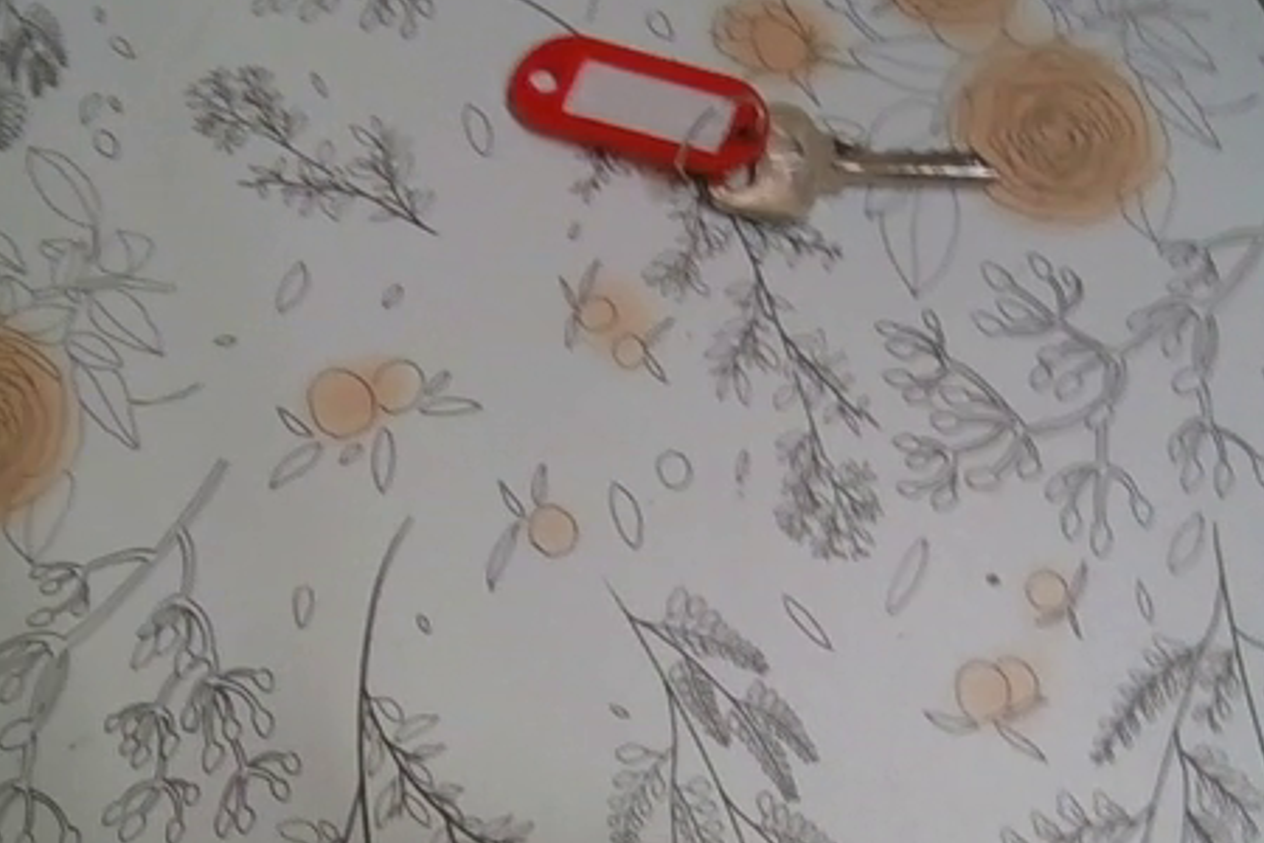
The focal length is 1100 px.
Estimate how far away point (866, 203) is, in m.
0.198
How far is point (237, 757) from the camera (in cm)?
16.9
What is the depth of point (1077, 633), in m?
0.176
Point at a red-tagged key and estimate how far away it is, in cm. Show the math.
Position in the image: (591, 91)
Edge pixels: (514, 70), (762, 141)
Size in pixels = √((762 - 514)² + (141 - 70)²) = 258 px
Real size ≈ 4.8 cm
Depth = focal length · real size / size in pixels = 1100 · 4.8 / 258 = 20.5 cm
